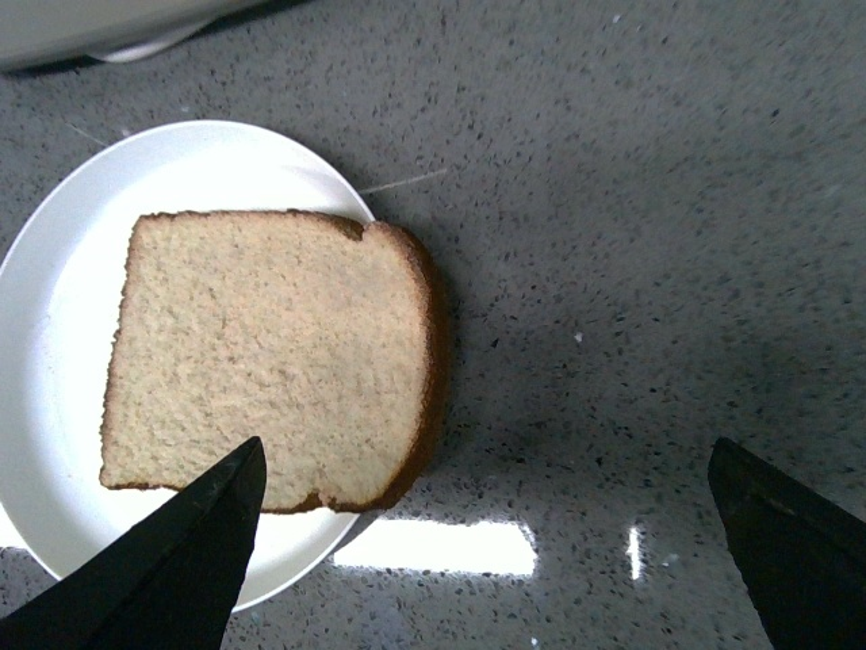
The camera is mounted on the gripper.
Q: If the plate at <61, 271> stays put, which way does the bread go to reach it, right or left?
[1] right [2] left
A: 2
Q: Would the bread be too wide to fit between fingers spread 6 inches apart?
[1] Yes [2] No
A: 2
